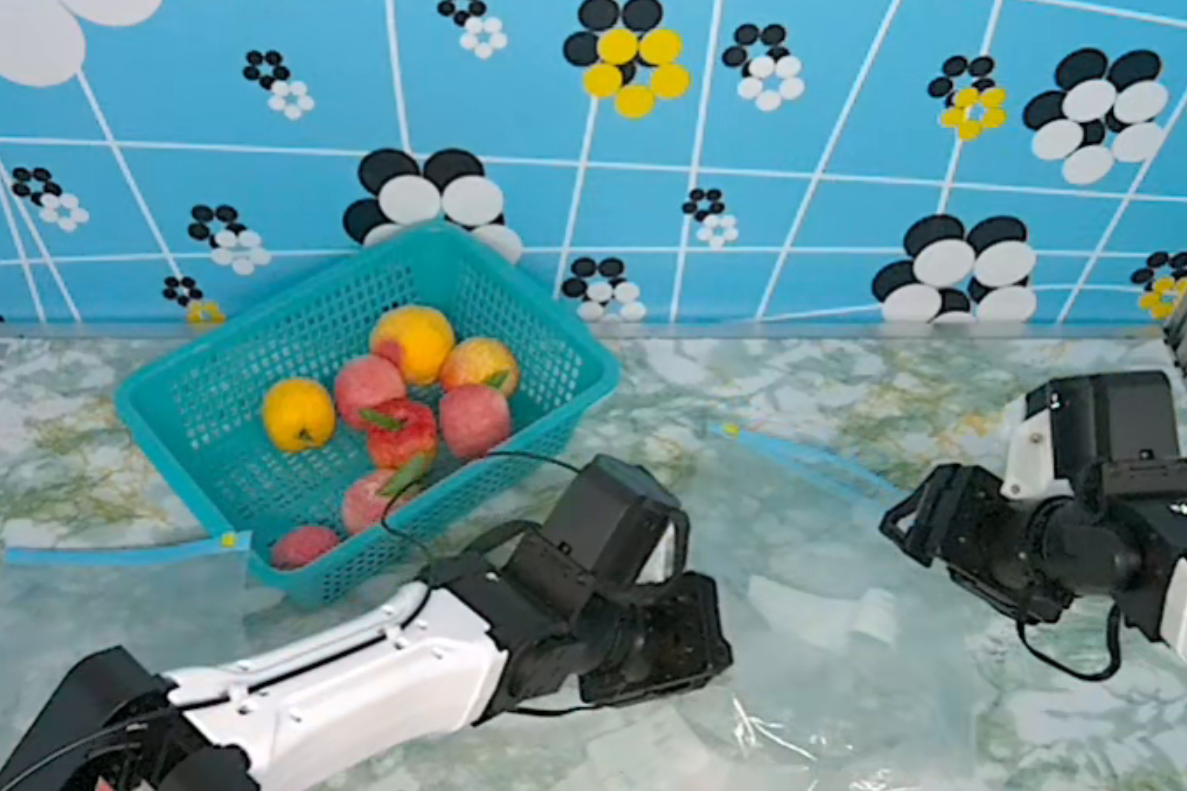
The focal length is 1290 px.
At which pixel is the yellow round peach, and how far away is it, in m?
(300, 412), 1.102 m
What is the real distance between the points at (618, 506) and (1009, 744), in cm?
45.7
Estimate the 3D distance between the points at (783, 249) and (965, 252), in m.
0.169
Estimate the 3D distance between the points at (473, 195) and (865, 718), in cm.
55.8
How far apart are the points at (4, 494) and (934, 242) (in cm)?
86.9
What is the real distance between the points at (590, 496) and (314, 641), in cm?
18.9
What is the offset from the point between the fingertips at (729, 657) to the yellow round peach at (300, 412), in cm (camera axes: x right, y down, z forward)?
-32.6, -17.3, 22.6
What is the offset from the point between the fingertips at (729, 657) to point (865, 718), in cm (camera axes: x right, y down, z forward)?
12.1, 6.2, 9.8
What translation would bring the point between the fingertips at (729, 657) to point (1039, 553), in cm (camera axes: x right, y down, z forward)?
16.3, -8.0, -11.3
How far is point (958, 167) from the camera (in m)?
1.136
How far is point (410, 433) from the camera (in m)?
1.078
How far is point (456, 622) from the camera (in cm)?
64.2
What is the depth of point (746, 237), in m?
1.197
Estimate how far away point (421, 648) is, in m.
0.606
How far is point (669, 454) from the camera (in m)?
1.139
